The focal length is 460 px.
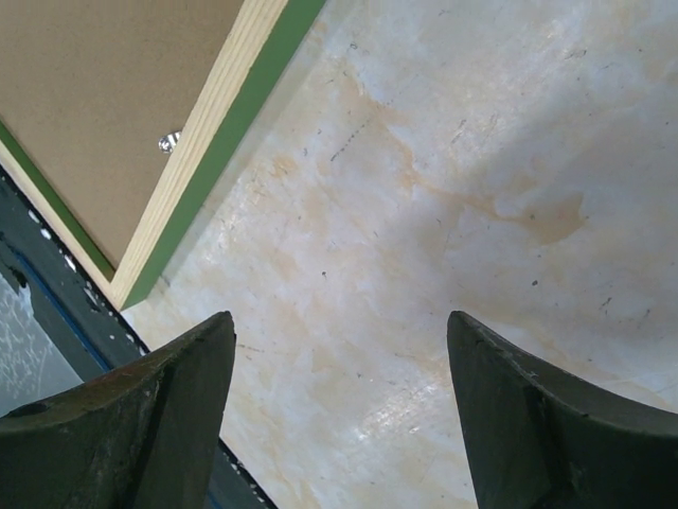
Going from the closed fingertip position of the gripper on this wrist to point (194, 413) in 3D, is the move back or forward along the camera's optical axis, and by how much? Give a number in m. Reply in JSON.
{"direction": "back", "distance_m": 0.041}

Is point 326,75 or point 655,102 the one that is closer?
point 655,102

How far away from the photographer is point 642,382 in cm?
14.9

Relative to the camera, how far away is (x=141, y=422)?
8.1cm

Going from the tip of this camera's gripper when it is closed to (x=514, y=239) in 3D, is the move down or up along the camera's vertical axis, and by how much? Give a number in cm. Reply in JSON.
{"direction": "up", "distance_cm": 2.7}

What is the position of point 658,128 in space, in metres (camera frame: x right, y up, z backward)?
(0.088, 0.034, -0.122)

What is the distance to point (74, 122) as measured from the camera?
0.860ft

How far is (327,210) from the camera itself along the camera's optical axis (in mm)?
198

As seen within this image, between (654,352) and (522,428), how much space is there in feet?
0.29

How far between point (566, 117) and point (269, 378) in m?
0.21

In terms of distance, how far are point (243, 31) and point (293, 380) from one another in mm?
175

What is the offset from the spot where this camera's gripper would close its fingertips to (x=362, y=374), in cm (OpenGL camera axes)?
(1.1, -3.7, -7.5)

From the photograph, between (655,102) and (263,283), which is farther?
(263,283)

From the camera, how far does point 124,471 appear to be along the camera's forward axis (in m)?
0.07

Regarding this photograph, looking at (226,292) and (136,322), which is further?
(136,322)

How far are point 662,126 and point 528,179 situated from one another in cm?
3.8

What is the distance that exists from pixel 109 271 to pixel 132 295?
2.3cm

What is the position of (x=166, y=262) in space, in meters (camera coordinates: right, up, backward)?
(-0.104, -0.005, -0.279)

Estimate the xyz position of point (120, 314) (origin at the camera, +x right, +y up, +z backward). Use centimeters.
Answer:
(-16.5, -4.5, -34.8)

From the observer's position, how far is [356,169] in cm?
18.2

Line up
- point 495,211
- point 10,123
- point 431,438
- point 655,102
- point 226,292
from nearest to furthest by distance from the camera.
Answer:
point 655,102 < point 495,211 < point 431,438 < point 226,292 < point 10,123

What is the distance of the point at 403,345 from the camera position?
0.20 meters

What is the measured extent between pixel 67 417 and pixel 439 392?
0.530ft

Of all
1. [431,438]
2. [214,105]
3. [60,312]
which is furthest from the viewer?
[60,312]

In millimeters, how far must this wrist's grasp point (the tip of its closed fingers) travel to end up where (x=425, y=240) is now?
50

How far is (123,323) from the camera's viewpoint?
13.73 inches

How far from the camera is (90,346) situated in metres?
0.39
